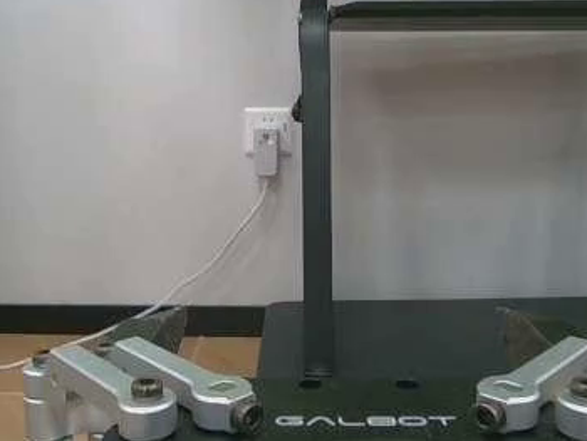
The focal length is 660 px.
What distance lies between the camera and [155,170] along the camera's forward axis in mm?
1216

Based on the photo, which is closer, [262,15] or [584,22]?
[584,22]

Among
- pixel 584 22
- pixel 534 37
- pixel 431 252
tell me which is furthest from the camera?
pixel 431 252

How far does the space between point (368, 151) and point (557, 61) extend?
0.371 metres

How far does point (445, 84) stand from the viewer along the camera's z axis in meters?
1.150

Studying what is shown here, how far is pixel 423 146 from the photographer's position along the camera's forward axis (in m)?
1.178

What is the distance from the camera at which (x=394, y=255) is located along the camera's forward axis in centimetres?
122.4

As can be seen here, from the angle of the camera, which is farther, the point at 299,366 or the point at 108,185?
the point at 108,185

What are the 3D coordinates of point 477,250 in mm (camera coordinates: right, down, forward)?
(339, 55, 1215)

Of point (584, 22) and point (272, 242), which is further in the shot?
point (272, 242)

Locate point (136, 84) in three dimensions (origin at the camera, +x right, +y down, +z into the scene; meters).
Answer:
(-0.283, -0.247, 1.182)

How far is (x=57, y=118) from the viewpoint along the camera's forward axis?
120.4 cm

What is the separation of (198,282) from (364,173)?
0.374 m

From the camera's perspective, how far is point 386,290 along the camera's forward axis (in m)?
1.236

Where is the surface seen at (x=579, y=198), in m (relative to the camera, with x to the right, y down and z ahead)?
(0.522, -0.040, 1.186)

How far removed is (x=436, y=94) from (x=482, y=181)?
0.180m

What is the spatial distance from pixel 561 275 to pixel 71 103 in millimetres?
956

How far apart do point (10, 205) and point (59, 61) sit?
28.9cm

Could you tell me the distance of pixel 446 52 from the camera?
113.8cm

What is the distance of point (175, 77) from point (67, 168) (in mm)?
265

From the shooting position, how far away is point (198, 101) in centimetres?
118.3

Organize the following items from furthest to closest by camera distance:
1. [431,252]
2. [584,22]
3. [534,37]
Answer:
[431,252] > [534,37] > [584,22]

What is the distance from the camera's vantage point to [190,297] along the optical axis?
1266 mm
